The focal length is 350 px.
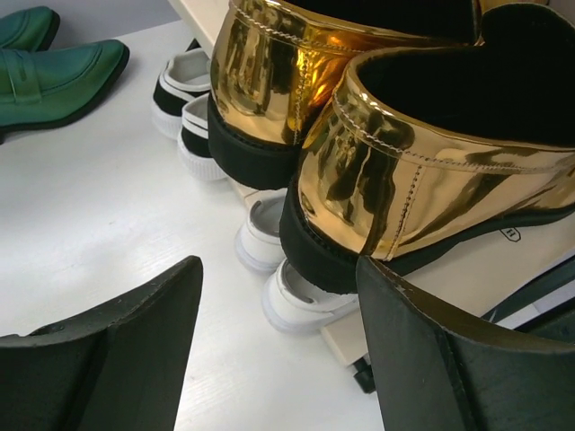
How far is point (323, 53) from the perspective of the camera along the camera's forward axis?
146mm

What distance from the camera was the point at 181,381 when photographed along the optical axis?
118 mm

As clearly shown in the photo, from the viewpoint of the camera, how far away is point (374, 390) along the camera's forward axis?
1.166 feet

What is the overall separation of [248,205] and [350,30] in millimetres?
314

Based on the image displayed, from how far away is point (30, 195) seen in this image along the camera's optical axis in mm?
461

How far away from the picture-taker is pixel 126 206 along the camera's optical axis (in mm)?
459

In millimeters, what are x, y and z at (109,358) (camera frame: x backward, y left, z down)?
(-69, 35, 28)

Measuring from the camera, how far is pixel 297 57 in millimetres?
147

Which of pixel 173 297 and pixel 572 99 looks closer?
pixel 173 297

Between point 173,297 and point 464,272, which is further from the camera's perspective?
point 464,272

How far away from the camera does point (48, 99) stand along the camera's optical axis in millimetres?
477

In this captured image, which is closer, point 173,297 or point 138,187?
point 173,297

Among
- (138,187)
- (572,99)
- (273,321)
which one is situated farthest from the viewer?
(138,187)

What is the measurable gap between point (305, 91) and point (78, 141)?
1.530 ft

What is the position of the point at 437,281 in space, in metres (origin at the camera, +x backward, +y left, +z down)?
(-0.190, -0.081, 0.034)

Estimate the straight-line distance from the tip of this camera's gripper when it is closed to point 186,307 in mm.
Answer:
42

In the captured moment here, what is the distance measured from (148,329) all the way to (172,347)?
0.023 metres

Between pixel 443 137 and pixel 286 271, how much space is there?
232 mm

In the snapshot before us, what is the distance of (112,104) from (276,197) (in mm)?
345

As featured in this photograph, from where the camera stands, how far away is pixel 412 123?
0.104 meters

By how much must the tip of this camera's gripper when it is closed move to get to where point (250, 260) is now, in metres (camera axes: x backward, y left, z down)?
(-0.225, 0.036, 0.025)

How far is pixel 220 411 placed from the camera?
35.9 centimetres

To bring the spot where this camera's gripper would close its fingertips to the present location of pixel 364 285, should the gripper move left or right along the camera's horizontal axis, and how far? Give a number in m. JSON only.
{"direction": "right", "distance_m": 0.033}

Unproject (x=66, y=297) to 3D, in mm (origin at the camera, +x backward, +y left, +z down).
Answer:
(-403, 256, 92)

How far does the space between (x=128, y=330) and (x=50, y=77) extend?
539 mm

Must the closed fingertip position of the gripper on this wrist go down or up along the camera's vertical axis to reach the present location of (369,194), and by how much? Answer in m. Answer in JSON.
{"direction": "up", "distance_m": 0.028}

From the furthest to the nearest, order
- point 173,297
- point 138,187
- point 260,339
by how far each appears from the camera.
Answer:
point 138,187
point 260,339
point 173,297
